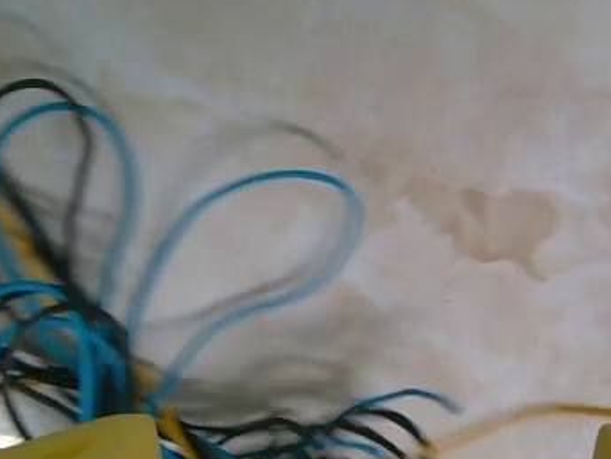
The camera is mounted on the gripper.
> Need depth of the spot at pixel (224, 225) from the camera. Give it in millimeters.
181mm
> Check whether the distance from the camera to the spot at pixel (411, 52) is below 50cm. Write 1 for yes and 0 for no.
1
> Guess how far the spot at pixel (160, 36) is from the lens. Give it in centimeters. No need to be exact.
16cm
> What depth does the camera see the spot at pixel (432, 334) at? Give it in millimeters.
213mm
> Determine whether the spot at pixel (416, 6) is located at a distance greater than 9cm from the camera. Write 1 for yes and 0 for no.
1
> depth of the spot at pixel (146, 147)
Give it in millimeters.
169mm
